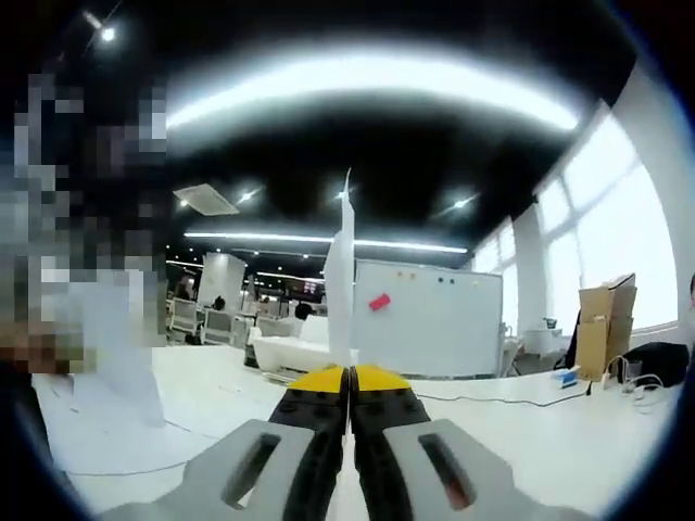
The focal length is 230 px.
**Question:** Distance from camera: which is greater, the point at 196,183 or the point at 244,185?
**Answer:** The point at 244,185

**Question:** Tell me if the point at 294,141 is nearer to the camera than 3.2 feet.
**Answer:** No

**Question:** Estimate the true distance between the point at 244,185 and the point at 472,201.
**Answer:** 11.5 feet

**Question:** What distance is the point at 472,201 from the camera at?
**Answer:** 10.0 feet

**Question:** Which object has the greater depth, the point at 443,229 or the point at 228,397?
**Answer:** The point at 443,229

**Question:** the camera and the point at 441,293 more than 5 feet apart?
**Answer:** No

